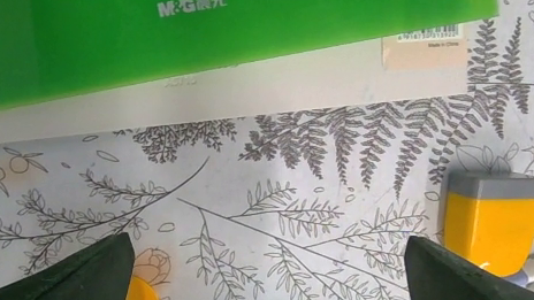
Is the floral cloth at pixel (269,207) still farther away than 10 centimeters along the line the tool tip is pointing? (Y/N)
N
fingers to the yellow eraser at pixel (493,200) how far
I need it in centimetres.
Distance from the fingertips to the yellow eraser at pixel (493,200): 13.9 centimeters.
